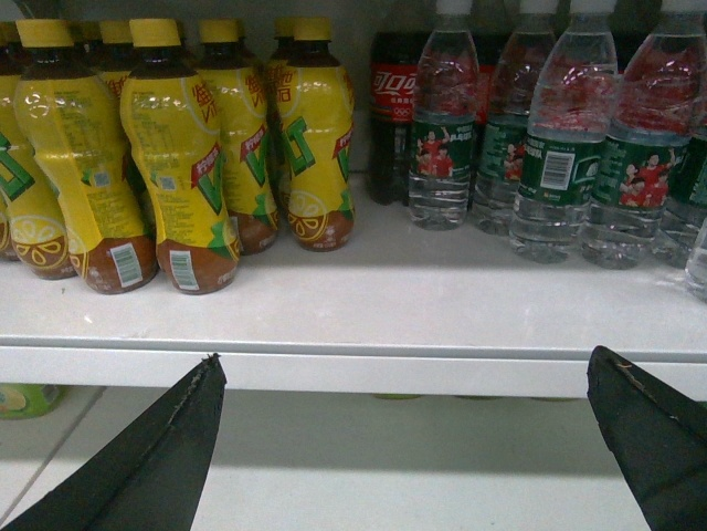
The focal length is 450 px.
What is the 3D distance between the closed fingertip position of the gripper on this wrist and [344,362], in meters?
0.222

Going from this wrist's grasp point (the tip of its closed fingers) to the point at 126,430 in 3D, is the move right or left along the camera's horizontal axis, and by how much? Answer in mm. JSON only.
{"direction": "left", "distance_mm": 49}

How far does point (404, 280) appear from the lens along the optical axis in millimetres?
400

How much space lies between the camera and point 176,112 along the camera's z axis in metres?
0.299

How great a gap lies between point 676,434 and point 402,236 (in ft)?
1.338

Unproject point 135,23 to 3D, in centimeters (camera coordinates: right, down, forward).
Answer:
(-14.9, -16.5, 28.7)

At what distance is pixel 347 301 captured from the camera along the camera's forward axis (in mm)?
371

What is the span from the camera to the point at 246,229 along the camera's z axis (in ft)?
1.376

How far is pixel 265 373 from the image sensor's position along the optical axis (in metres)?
0.323

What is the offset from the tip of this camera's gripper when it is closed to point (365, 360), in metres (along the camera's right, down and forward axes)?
(-0.007, 0.038, 0.217)

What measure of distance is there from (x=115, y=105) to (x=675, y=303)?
0.470 meters

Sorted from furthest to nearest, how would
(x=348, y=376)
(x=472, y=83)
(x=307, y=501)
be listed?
(x=307, y=501) > (x=472, y=83) > (x=348, y=376)

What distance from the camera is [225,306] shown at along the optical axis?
0.361 m

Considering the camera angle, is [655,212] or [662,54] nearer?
[662,54]

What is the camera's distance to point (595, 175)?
38.6 centimetres

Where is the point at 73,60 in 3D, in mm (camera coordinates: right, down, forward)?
(-202, -150, 307)

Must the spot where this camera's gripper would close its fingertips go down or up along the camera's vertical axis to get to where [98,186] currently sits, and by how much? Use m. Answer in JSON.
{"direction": "up", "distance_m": 0.090}

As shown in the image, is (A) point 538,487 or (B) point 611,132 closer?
(B) point 611,132

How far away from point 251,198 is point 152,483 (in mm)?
361

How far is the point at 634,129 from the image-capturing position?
355 mm

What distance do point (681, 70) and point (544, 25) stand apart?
11.7cm

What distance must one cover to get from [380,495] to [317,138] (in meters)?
0.384

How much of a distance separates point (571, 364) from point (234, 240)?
0.282 metres

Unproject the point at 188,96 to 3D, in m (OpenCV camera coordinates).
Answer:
(-0.120, -0.122, 0.302)

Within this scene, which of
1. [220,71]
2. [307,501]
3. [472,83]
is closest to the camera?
[220,71]

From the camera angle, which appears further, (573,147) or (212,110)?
(573,147)

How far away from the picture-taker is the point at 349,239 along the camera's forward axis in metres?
0.469
